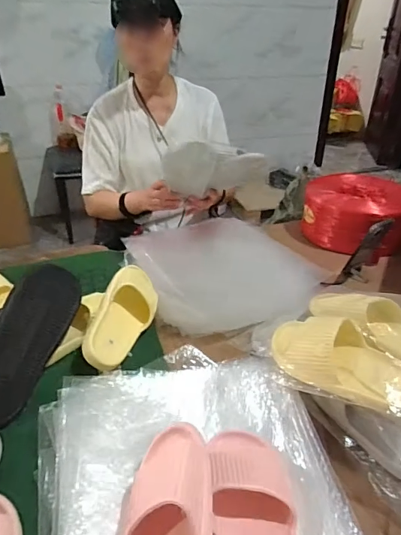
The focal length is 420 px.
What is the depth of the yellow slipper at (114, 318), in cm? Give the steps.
Edges: (145, 273), (97, 370)
Actual size parallel to the image plane ~ 20.6 cm
Apparent size = sqrt((145 - 97)**2 + (370 - 273)**2) = 108 px
Depth = focal length * actual size / apparent size = 420 * 20.6 / 108 = 80.1 cm
